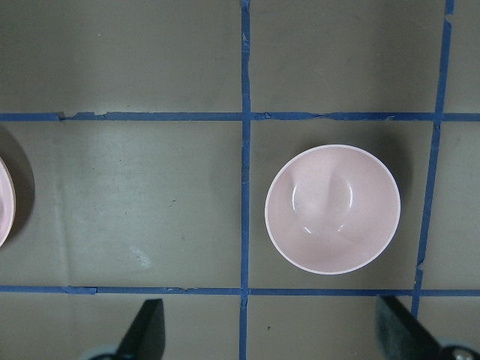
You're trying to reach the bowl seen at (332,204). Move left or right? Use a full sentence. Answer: The bowl seen at (332,204) lies to the gripper's right.
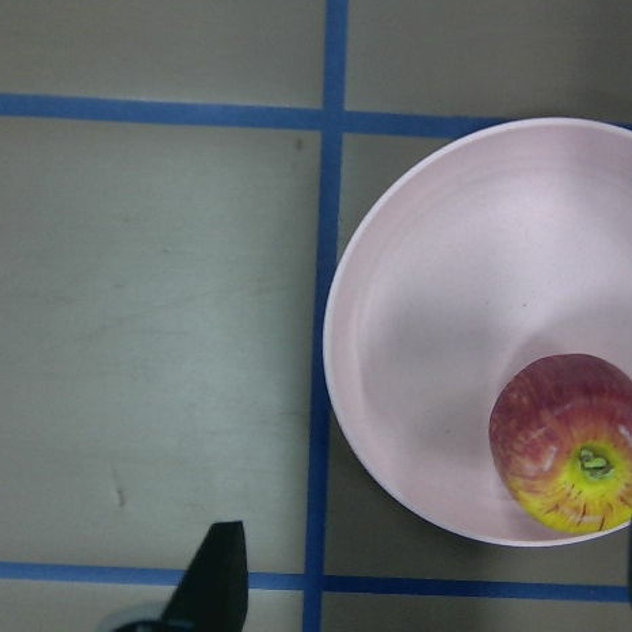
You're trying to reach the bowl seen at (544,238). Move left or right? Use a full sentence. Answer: The bowl seen at (544,238) lies to the gripper's right.
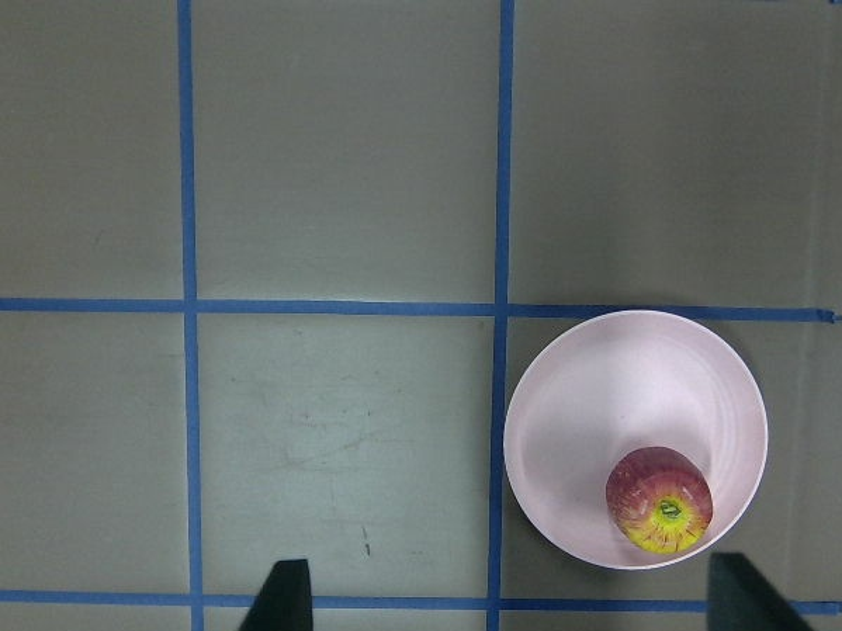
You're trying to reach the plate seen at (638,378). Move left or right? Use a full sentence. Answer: The plate seen at (638,378) lies to the gripper's right.
